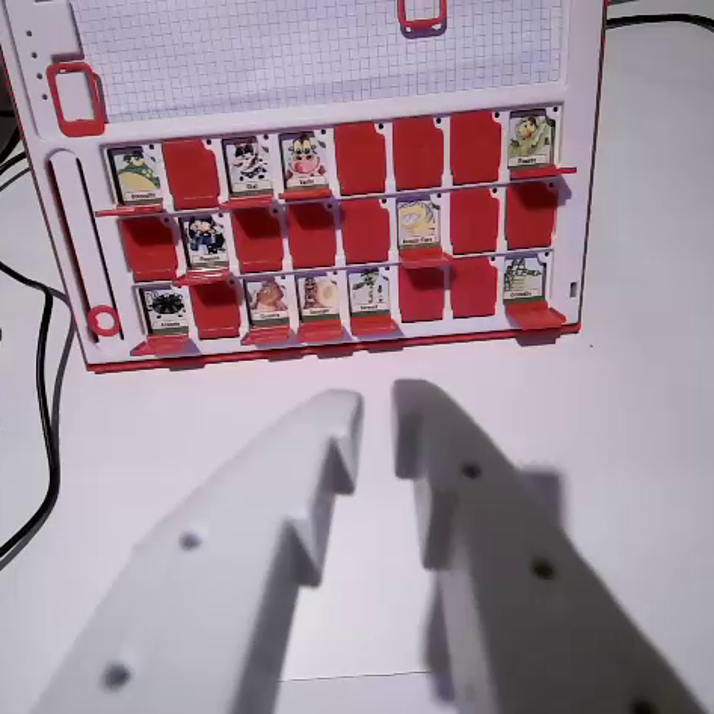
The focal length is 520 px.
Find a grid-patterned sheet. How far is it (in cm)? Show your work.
Position in the image: (166, 56)
Endpoints: (88, 61), (559, 61)
Size in the image = 559 − 88 = 471 px
True size ≈ 24.2 cm
Depth = focal length × true size ÷ size in the image = 520 × 24.2 ÷ 471 = 26.7 cm
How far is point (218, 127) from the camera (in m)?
0.282
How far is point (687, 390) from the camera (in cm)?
31.4
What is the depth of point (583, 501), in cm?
29.0
